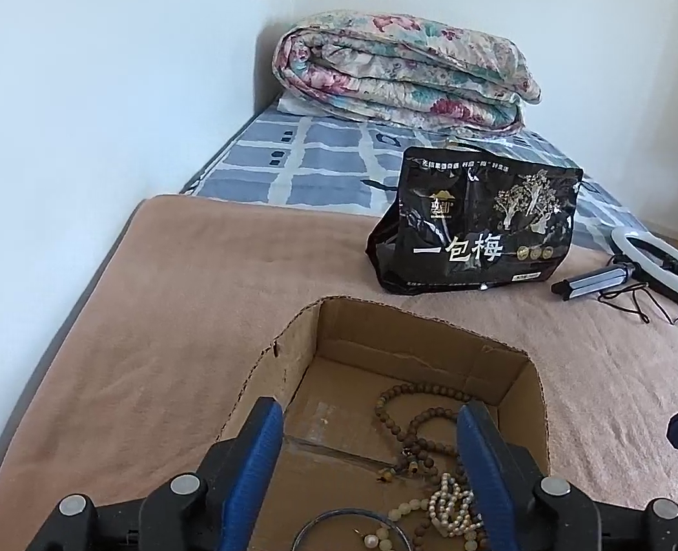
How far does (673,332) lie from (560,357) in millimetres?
253

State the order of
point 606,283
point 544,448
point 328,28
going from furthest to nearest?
point 328,28 > point 606,283 > point 544,448

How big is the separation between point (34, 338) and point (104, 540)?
30.1cm

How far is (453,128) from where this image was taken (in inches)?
41.37

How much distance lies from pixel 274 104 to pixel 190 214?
77.2cm

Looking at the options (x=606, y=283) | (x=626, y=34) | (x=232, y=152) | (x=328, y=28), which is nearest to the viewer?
(x=606, y=283)

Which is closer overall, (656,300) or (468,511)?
(468,511)

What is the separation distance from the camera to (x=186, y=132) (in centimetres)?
58.2

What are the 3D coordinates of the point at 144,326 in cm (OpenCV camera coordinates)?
(-17.3, 4.2, 32.1)

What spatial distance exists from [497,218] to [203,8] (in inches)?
21.77

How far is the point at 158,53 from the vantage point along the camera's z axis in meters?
0.42

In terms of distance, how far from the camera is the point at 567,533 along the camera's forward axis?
0.05 metres

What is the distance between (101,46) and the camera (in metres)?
0.30

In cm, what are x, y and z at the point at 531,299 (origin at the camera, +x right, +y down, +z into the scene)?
(22.4, 2.5, 42.8)

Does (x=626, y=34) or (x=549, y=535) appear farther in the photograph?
(x=626, y=34)

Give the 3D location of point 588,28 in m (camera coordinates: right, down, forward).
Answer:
(0.996, -1.058, 1.169)

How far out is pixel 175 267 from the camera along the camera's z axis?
393mm

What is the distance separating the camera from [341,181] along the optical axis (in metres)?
0.65

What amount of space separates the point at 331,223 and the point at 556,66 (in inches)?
56.65

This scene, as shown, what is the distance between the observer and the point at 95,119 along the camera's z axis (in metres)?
0.33

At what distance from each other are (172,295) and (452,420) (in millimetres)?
273

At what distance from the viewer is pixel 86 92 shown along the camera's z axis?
29.8 centimetres

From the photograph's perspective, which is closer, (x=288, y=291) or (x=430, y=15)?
(x=288, y=291)
